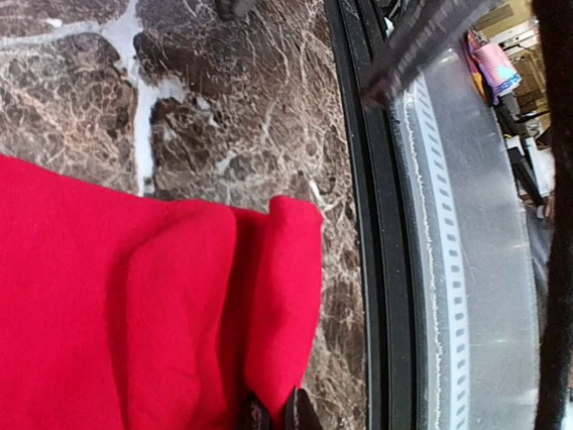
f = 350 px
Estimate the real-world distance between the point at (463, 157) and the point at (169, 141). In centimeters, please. 28.5
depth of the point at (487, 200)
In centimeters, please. 32.8
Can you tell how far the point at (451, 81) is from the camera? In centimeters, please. 36.0
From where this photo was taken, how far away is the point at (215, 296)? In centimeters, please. 9.2
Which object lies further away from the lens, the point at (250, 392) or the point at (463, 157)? point at (463, 157)
